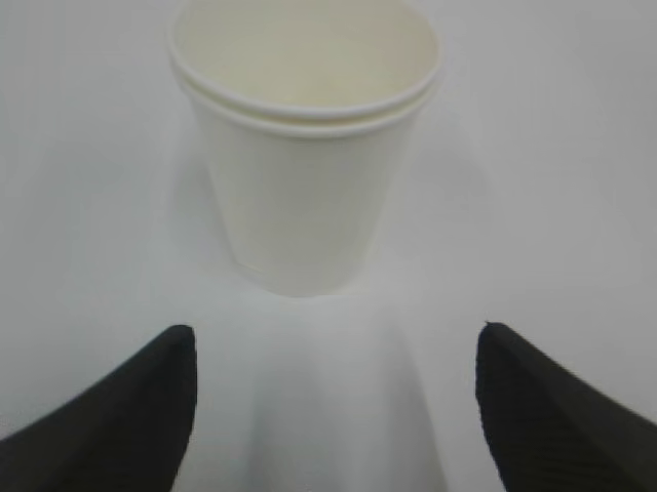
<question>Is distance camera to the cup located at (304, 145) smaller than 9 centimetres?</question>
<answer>no</answer>
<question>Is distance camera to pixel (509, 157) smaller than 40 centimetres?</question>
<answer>yes</answer>
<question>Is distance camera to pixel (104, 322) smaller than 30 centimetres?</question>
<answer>yes</answer>
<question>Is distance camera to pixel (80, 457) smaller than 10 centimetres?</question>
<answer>yes</answer>
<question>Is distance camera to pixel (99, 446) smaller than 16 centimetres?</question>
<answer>yes</answer>
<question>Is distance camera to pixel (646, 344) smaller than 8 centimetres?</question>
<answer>no</answer>
